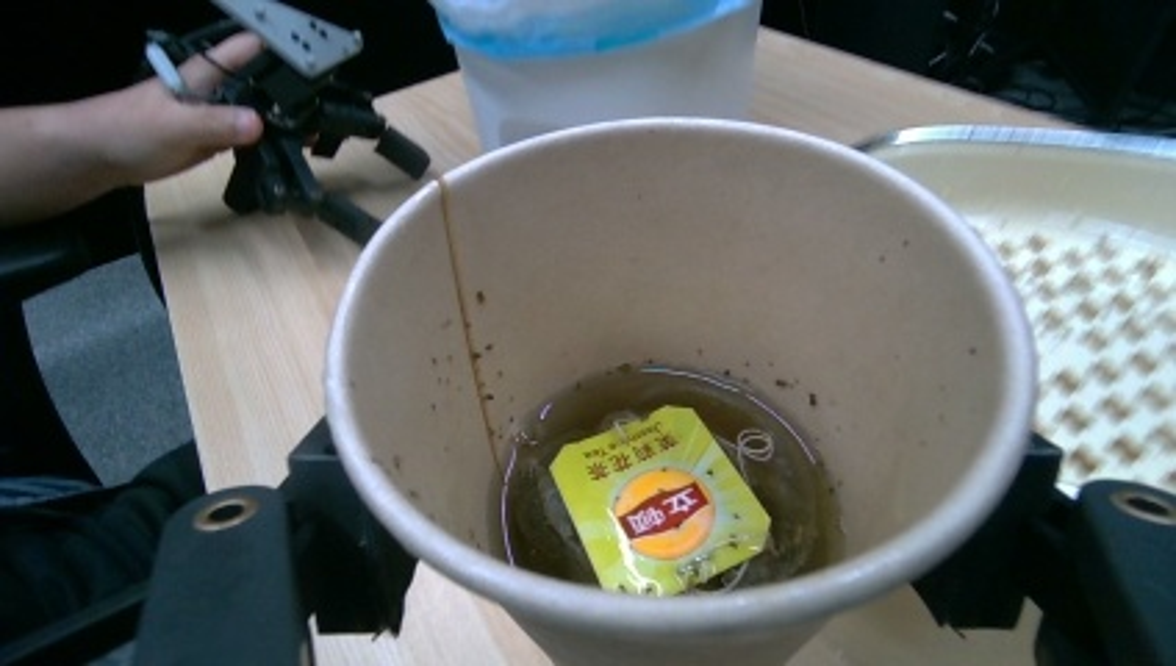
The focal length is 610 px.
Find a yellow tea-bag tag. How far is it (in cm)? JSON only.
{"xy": [619, 467], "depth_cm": 11.1}
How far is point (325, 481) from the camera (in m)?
0.07
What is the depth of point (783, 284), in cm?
11.2
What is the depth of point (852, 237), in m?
0.09
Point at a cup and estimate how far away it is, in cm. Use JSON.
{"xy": [716, 245], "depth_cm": 11.8}
